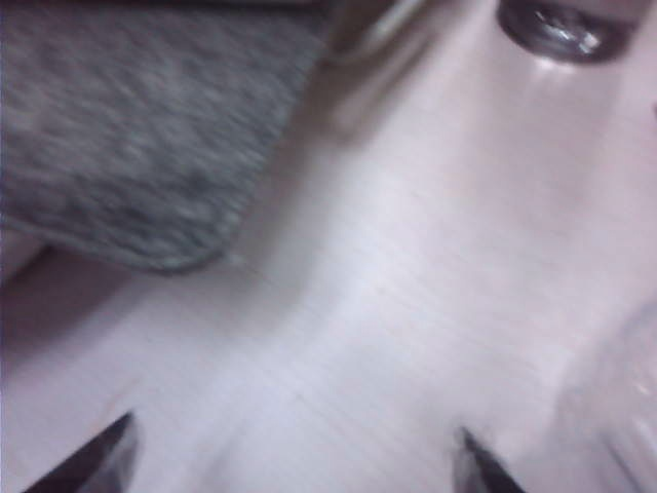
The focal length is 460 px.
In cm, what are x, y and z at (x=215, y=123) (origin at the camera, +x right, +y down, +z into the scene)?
(-3.0, -3.0, 11.3)

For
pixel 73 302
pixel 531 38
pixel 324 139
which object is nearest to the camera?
pixel 73 302

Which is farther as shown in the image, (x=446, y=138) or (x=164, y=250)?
(x=446, y=138)

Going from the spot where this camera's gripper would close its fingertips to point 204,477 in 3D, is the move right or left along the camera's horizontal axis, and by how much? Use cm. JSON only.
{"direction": "left", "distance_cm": 2.8}

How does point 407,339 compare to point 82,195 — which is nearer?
point 82,195

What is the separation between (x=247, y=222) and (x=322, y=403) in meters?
0.073

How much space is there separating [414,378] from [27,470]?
116mm

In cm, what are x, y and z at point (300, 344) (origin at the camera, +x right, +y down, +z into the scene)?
(-1.2, 3.2, 15.3)

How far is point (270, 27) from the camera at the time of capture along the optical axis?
13.2 cm

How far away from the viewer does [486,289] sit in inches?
6.48

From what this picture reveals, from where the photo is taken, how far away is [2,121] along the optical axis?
106 mm

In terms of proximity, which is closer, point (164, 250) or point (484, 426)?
point (164, 250)

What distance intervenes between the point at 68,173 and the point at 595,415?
0.158 metres

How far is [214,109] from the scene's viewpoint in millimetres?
115

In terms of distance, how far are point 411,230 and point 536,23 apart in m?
0.130

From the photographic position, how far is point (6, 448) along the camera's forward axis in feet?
0.447

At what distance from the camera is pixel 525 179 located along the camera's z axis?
19.1 centimetres

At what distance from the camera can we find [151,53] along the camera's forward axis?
121mm

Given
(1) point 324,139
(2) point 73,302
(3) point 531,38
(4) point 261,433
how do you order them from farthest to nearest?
(3) point 531,38 > (1) point 324,139 > (2) point 73,302 > (4) point 261,433

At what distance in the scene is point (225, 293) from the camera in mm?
163

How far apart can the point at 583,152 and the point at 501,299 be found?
3.27 inches

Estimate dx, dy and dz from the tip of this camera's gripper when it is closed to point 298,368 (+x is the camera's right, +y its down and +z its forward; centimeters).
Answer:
(-0.3, 0.1, 5.4)

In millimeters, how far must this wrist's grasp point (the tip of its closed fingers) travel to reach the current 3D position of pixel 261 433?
49

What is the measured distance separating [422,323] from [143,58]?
11.4cm

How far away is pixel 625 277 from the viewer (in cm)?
16.8

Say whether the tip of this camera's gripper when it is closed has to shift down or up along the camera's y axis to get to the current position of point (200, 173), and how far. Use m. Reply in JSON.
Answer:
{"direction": "up", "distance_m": 0.055}

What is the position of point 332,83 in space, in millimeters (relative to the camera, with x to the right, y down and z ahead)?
(-2, -77, 219)
